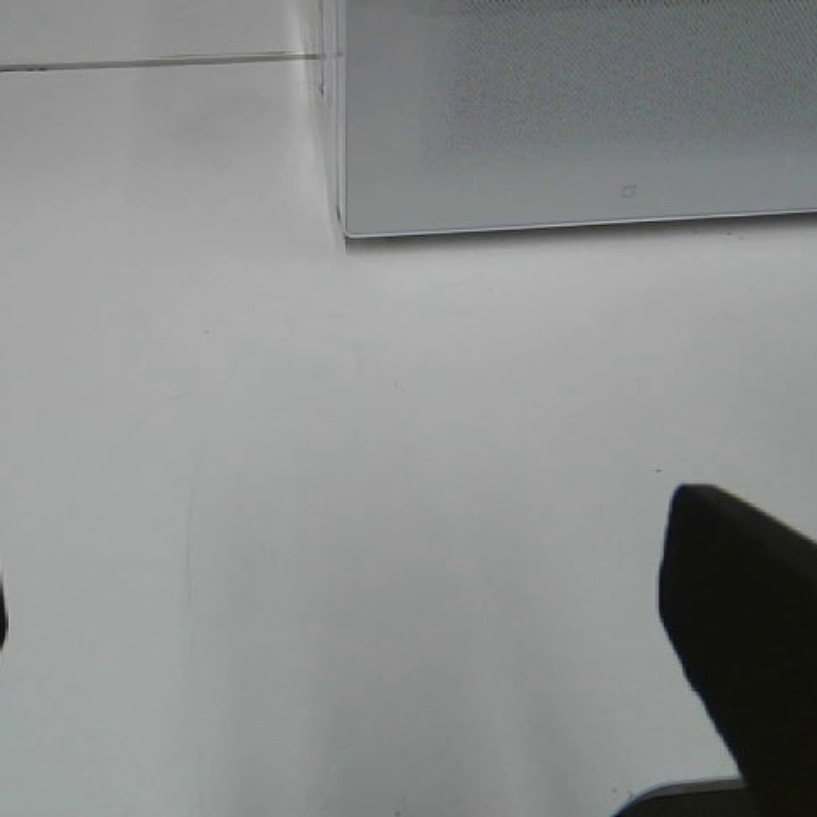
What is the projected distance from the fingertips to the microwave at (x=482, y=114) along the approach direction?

15.1 inches from the fingertips.

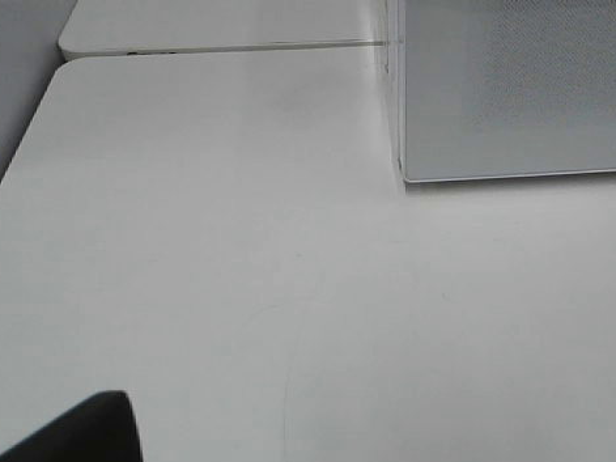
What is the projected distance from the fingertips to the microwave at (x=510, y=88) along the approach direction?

15.1 inches from the fingertips.

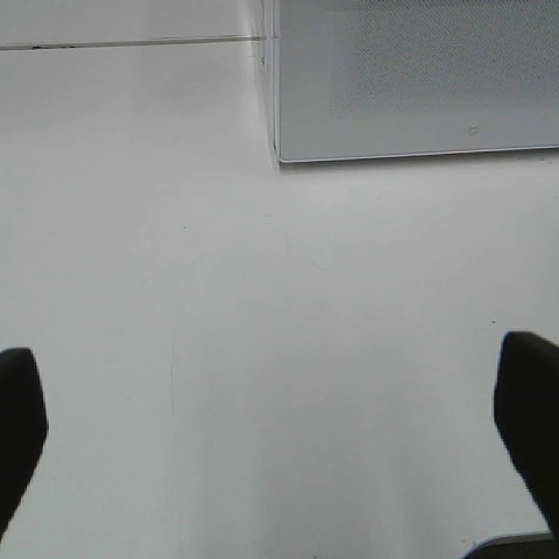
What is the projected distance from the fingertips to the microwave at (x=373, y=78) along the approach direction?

15.2 inches from the fingertips.

